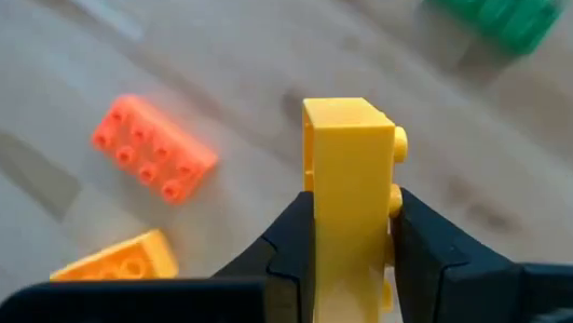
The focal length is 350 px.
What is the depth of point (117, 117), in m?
0.201
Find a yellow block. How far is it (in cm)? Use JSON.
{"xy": [355, 143], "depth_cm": 8.3}
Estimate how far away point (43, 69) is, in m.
0.220
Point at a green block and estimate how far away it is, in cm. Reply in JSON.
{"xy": [510, 11], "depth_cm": 18.2}
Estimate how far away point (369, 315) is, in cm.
9.5
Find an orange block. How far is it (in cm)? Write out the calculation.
Location: (153, 150)
Endpoints: (107, 115), (198, 183)
Size in the image = sqrt((198 - 107)^2 + (183 - 115)^2) = 114 px
Physical size: about 6.5 cm
Distance = focal length * physical size / size in the image = 350 * 6.5 / 114 = 20.0 cm
